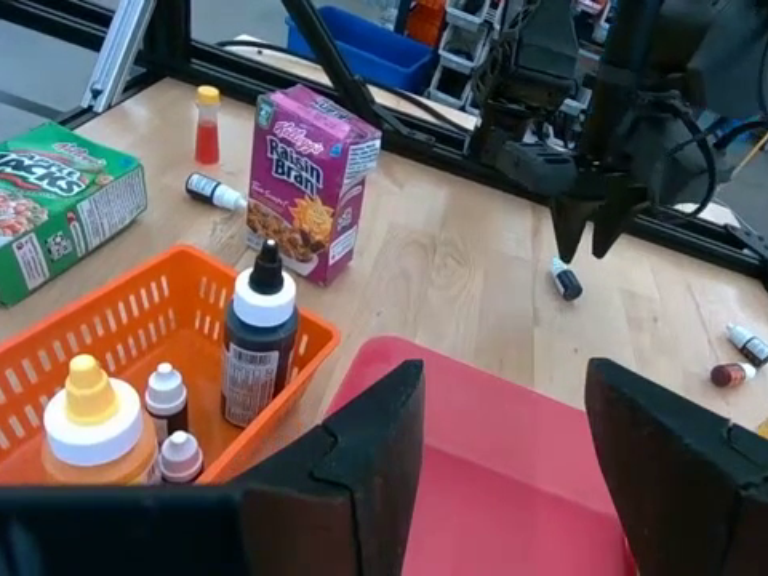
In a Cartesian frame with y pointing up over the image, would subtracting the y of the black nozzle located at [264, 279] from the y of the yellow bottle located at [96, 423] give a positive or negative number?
negative

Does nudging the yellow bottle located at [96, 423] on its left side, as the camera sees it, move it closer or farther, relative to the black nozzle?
closer

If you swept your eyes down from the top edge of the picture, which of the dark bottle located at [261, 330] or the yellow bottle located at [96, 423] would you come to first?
the dark bottle

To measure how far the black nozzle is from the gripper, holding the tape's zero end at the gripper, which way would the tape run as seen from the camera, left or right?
left

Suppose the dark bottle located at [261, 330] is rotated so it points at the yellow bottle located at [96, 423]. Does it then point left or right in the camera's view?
left

